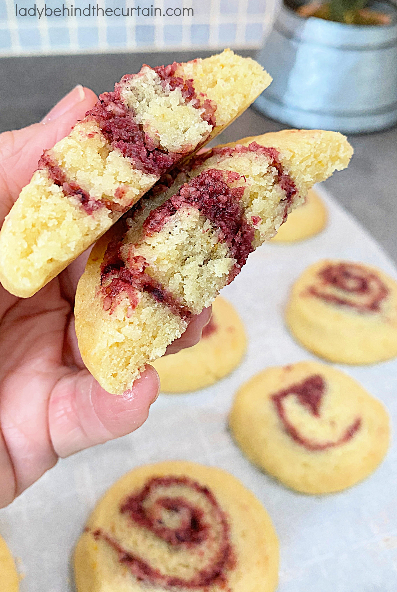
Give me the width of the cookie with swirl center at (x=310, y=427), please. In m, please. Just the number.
0.063
